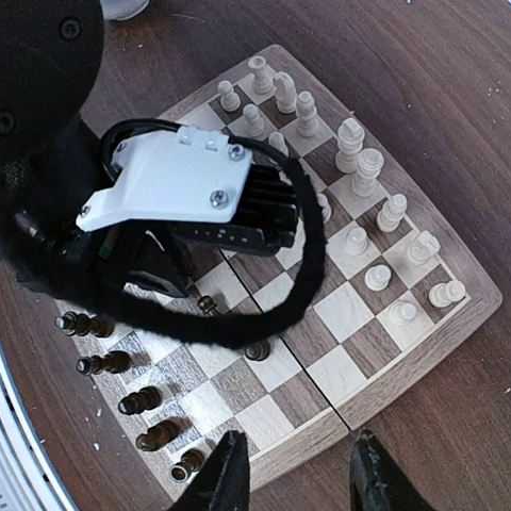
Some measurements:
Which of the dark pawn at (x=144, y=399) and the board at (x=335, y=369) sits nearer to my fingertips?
the board

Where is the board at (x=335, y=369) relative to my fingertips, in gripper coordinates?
1.0 inches right / 3.0 inches down / 4.6 inches forward

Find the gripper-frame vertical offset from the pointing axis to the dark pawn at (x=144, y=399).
3.5 inches down

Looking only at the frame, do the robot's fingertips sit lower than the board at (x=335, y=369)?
yes

